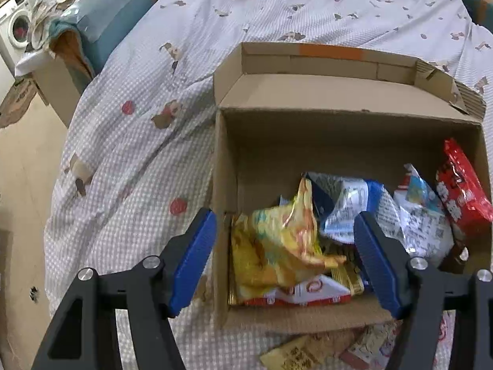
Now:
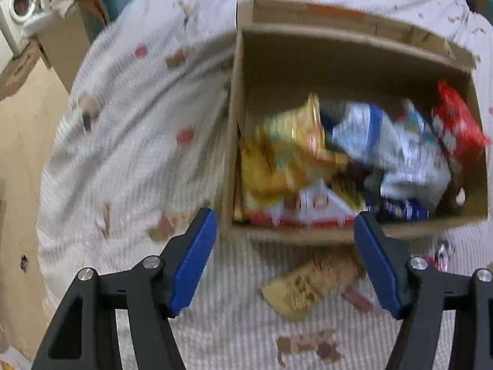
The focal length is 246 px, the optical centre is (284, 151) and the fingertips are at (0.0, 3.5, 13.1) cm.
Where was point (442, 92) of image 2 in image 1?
[448, 154]
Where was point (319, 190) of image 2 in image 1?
[311, 280]
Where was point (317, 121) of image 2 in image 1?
[309, 209]
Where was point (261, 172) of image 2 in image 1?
[252, 265]
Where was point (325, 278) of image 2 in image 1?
[321, 345]
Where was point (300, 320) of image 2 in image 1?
out of view
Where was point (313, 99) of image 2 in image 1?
[305, 185]
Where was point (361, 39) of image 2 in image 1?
[357, 108]
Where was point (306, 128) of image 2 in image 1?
[295, 225]
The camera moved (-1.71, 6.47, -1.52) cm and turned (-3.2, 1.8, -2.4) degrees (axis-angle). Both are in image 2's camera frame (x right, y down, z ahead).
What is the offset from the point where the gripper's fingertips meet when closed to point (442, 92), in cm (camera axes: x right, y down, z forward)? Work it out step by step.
Match in image 1: (448, 154)
Lens distortion: too large to triangulate
Depth ≈ 23.8 cm
Right of the camera ≈ 18.3 cm
Down from the camera ≈ -6.8 cm
From the fingertips = (right, down, depth) − fingertips = (18.3, -6.8, 23.8) − (0.0, 3.5, 13.1) = (18.3, -10.3, 10.7) cm
Would the fingertips close on that exact spot? no
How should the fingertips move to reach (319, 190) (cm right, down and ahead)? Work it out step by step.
Match in image 1: (311, 280)
Lens distortion: too large to triangulate
Depth ≈ 21.9 cm
Right of the camera = (x − centre x) × depth ÷ focal length = (319 − 284) × 21.9 ÷ 246 = 3.1 cm
Down from the camera = (y − centre y) × depth ÷ focal length = (190 − 151) × 21.9 ÷ 246 = 3.5 cm
From the fingertips = (right, down, depth) − fingertips = (3.1, 3.5, 21.9) − (0.0, 3.5, 13.1) = (3.1, 0.0, 8.8) cm
Would the fingertips close on that exact spot? no
